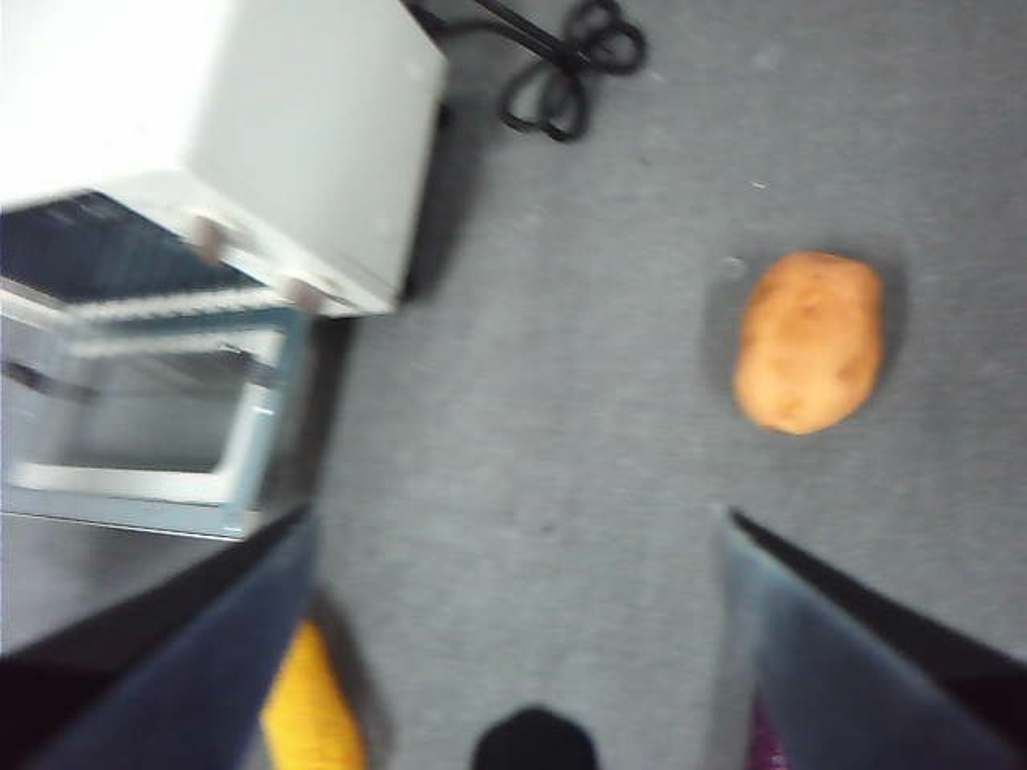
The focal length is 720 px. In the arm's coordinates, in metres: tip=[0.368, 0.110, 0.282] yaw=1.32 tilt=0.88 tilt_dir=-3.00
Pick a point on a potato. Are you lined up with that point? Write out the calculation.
Potato: pixel (811, 340)
Where the gripper would land if it went straight down: (748, 641)
Offset right in the image ≈ 0.052 m
Offset up in the image ≈ 0.124 m
Image right, in the arm's axes = (cos(yaw), sin(yaw)) = (cos(1.32), sin(1.32)) = (0.248, 0.969)
Image up, in the arm's axes = (-sin(yaw), cos(yaw)) = (-0.969, 0.248)
Move = offset right · image right + offset up · image up = 0.052 · (0.248, 0.969) + 0.124 · (-0.969, 0.248) = (-0.107, 0.081) m
Goal = tip + move = (0.368, 0.110) + (-0.107, 0.081) = (0.261, 0.191) m
Distance to move = √((-0.107)² + 0.081²) = 0.134 m
Lined up (within 0.02 m)? 0.134 ≥ 0.02, so no
